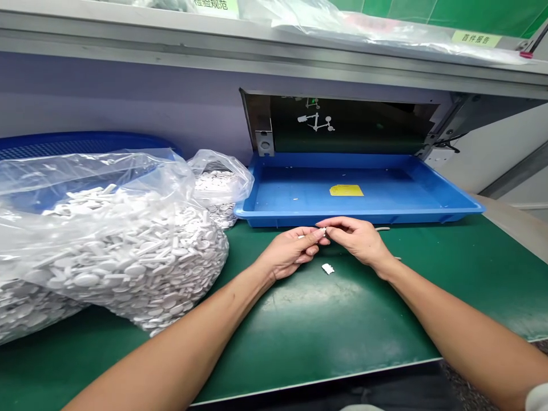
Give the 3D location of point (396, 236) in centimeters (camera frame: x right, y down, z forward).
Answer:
(28.3, 9.8, 37.1)

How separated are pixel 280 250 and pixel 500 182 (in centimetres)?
123.4

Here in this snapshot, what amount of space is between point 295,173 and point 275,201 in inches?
7.23

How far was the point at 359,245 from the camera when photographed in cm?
26.0

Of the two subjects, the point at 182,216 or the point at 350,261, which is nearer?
the point at 182,216

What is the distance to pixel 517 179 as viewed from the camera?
66.4 centimetres

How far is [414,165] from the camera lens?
556 millimetres

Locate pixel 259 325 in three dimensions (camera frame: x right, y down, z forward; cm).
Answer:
(-1.8, 23.0, 27.4)

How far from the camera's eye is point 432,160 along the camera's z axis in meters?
0.513

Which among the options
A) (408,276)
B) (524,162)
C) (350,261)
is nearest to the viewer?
(408,276)

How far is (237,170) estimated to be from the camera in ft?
1.221

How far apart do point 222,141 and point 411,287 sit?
0.615 meters

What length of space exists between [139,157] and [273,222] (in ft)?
0.781

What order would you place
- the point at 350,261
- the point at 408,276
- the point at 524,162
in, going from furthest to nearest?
the point at 524,162, the point at 350,261, the point at 408,276

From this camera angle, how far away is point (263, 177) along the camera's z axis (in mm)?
586

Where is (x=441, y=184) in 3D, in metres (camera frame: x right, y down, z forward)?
(0.486, -0.081, 0.436)

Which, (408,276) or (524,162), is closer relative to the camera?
(408,276)

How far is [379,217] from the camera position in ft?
1.278

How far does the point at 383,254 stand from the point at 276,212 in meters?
0.214

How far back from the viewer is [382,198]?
1.544ft

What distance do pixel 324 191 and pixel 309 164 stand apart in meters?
0.182

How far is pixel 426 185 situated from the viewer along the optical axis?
49.8 cm
